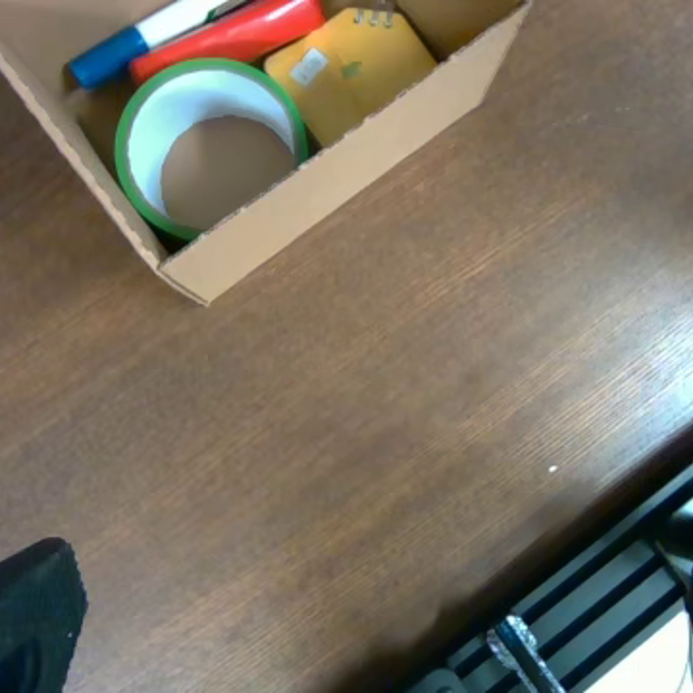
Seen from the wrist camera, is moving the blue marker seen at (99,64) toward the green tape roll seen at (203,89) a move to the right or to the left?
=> Right.
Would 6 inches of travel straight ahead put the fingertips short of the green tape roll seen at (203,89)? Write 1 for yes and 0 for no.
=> 1
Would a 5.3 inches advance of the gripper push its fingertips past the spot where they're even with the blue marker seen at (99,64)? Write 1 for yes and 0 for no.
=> 0
